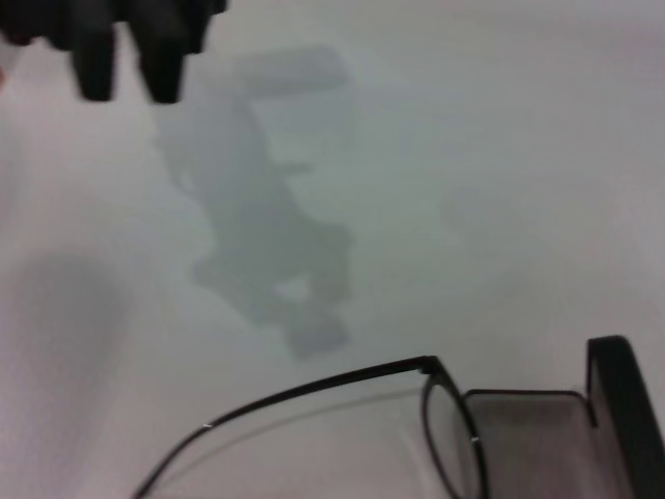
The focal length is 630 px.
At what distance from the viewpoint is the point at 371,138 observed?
439mm

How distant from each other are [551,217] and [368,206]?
4.81 inches

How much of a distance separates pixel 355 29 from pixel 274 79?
0.305 ft

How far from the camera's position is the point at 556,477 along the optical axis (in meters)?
0.297

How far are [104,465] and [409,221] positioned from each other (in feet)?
0.723

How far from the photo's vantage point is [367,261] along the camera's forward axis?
376mm

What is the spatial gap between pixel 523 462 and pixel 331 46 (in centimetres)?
33.6

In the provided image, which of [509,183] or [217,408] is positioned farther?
[509,183]

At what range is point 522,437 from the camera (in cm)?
30.7

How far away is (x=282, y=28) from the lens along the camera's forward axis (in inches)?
19.51

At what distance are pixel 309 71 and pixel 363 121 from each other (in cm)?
6.2

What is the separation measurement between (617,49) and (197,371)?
0.454m

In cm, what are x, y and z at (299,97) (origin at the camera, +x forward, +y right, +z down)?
(45.4, -2.9, -11.1)

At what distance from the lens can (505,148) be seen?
454 millimetres

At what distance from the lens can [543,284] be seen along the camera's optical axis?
1.250 feet

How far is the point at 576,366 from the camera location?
0.349 meters

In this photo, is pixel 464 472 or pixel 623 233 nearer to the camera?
pixel 464 472

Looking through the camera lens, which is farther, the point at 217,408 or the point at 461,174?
the point at 461,174

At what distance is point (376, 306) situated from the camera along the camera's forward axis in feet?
1.173

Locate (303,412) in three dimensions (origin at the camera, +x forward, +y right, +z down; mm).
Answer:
(314, -18, 80)

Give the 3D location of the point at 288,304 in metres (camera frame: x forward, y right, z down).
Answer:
(0.351, -0.029, 0.030)
